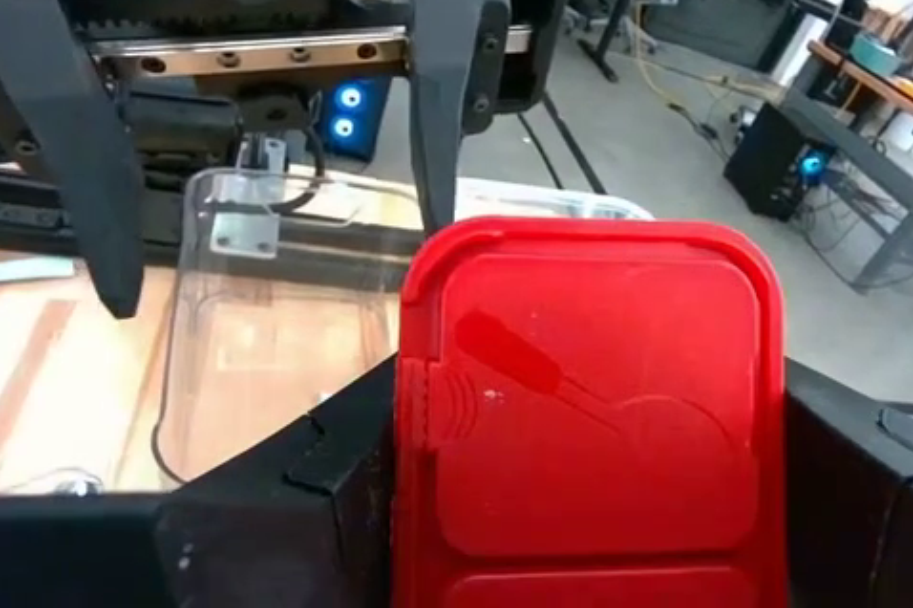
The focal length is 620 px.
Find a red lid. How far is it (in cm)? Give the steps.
Pixel: (593, 475)
Endpoints: (396, 412), (782, 412)
Size in pixels = 782 - 396 = 386 px
Real size ≈ 4.8 cm
Depth = focal length × real size / size in pixels = 620 × 4.8 / 386 = 7.7 cm
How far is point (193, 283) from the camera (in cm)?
47.6
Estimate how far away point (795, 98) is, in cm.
350.3
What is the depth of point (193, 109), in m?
0.41
